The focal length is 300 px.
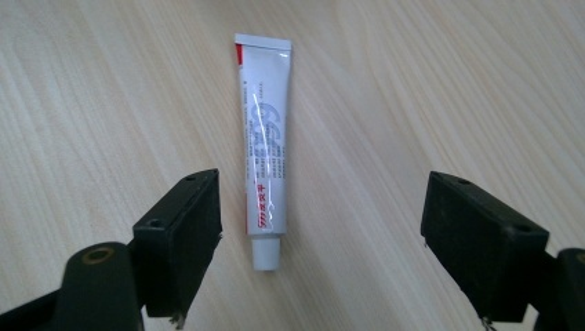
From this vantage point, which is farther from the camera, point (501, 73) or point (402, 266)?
point (501, 73)

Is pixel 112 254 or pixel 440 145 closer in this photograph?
pixel 112 254

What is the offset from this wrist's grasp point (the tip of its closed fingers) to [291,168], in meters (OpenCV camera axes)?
(-0.009, -0.004, 0.065)

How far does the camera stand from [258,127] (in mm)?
161

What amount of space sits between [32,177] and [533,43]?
0.34 meters

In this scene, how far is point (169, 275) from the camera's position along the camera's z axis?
67mm

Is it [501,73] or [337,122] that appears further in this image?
[501,73]

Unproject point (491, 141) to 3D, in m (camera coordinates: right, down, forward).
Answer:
(0.136, -0.016, 0.203)

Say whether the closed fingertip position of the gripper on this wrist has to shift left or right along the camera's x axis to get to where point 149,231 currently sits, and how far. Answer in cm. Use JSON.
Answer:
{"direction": "left", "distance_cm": 3.9}

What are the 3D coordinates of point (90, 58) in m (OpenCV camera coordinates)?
(-0.115, -0.061, 0.169)

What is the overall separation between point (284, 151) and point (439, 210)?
91 millimetres

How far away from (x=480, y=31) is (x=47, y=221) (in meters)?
0.30

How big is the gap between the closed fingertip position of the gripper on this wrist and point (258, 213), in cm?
4.9

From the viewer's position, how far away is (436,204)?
0.09 metres

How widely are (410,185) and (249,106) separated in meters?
0.11

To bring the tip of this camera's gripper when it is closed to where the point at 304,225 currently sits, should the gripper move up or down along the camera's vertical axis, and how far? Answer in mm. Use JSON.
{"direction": "down", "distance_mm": 28}

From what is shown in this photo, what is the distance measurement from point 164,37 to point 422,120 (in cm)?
17.0

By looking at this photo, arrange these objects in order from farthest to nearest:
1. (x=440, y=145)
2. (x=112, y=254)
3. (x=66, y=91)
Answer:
1. (x=440, y=145)
2. (x=66, y=91)
3. (x=112, y=254)

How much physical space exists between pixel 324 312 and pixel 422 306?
0.06 metres

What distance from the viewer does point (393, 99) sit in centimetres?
19.6

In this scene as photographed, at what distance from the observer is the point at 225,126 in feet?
0.58

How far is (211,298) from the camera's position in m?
0.16

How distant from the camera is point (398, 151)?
191 mm

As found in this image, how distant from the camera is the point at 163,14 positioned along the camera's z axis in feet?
0.59

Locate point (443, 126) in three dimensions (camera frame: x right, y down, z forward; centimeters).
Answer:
(10.1, -2.6, 19.9)

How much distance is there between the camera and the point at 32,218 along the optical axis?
0.497 ft

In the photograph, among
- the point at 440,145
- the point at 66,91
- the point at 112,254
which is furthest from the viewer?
the point at 440,145
